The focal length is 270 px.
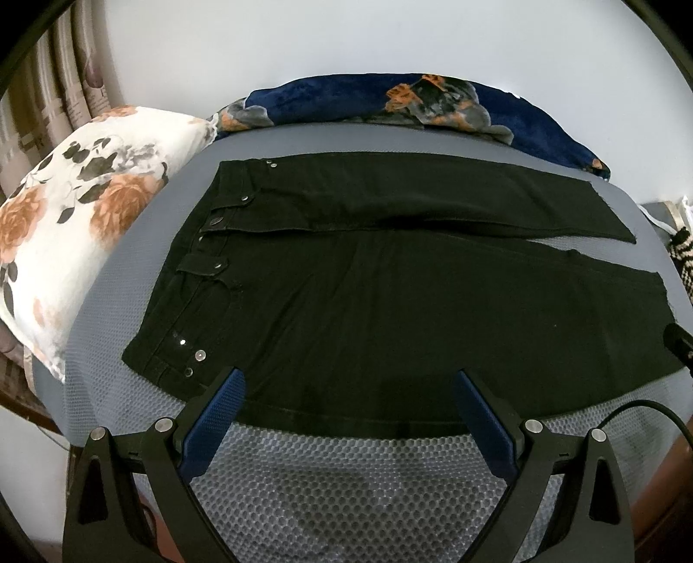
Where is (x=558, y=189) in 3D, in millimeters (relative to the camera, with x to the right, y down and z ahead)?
(371, -182, 340)

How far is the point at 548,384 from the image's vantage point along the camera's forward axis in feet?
0.523

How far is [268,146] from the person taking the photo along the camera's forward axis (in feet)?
1.421

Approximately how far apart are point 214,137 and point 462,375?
692 mm

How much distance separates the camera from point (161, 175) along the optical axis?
392 mm

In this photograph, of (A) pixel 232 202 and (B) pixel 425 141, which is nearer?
(A) pixel 232 202

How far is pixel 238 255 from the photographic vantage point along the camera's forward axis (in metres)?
0.247

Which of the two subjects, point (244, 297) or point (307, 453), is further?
point (244, 297)

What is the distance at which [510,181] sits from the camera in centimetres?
33.8

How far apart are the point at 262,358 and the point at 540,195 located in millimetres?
433

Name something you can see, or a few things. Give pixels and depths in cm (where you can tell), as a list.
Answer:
- floral white pillow (73,225)
- grey mesh-covered bed (346,476)
- dark blue floral blanket (411,104): 44.6 cm

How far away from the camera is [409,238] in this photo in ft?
0.818

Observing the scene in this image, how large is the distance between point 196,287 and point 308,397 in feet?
0.481

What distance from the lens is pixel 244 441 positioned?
152mm

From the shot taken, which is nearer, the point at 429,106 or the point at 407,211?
the point at 407,211

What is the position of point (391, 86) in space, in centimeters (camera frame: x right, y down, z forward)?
(8.9, -42.9, 43.1)

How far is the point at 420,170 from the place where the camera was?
34.0cm

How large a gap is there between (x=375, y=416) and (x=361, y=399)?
1.5 centimetres
